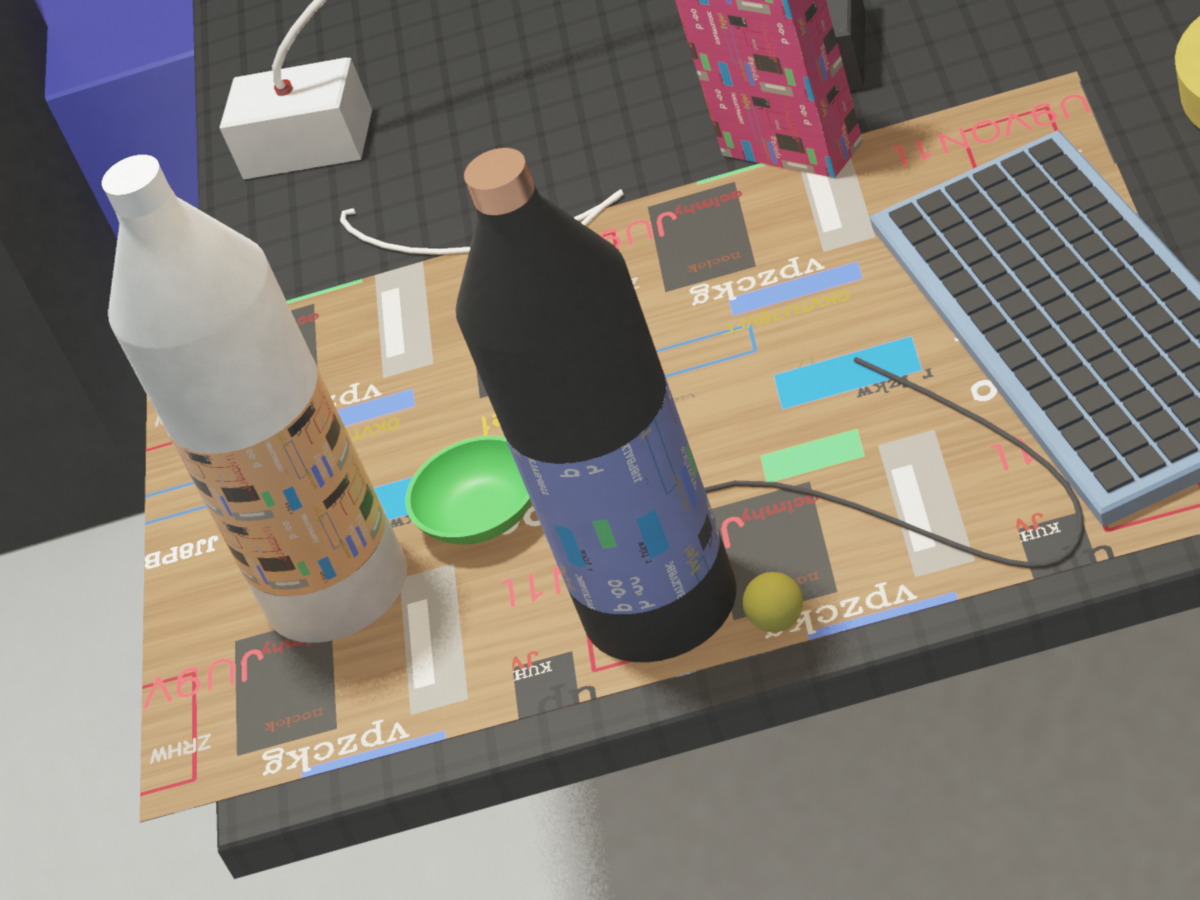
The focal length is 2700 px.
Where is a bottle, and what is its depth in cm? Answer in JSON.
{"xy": [248, 412], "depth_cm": 141.1}
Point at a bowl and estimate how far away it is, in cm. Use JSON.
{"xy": [468, 492], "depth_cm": 158.0}
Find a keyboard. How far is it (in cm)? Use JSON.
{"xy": [1066, 316], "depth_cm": 153.1}
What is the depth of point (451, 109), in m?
1.869
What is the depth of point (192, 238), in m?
1.368
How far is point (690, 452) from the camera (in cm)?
140.5
